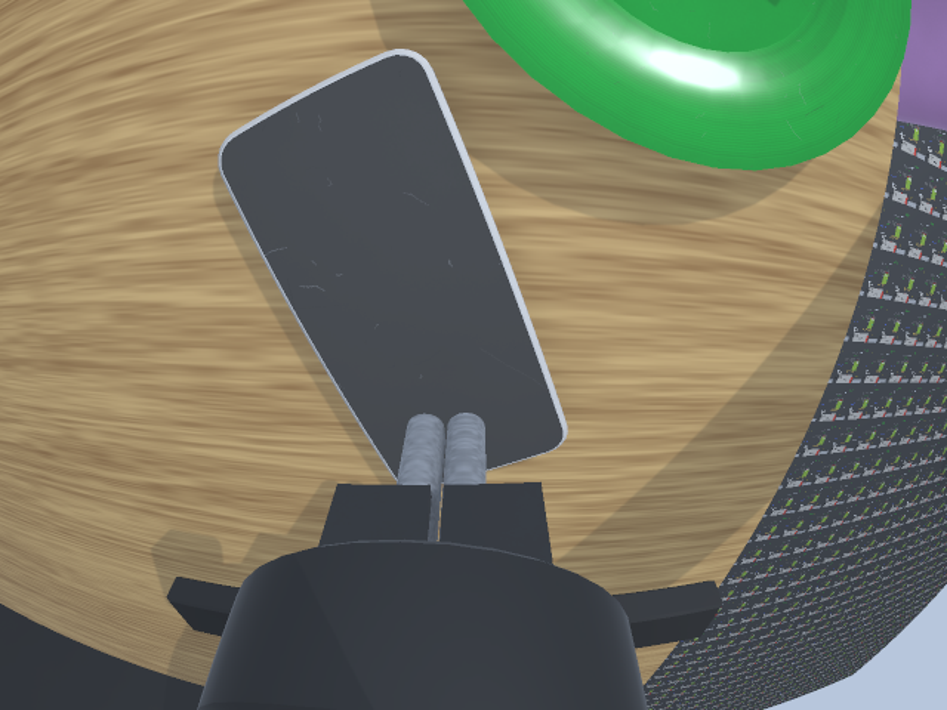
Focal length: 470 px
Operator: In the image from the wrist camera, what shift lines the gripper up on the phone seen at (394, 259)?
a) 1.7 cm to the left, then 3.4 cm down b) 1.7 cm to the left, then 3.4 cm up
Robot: b) 1.7 cm to the left, then 3.4 cm up
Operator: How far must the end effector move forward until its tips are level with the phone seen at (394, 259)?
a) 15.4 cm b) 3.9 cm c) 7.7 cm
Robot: b) 3.9 cm
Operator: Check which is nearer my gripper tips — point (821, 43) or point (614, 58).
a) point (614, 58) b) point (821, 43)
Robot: a) point (614, 58)
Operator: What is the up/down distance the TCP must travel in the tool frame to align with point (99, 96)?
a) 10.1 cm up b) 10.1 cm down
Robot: a) 10.1 cm up
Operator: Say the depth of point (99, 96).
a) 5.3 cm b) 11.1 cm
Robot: b) 11.1 cm
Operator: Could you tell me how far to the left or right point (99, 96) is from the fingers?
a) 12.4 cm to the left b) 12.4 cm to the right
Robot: a) 12.4 cm to the left
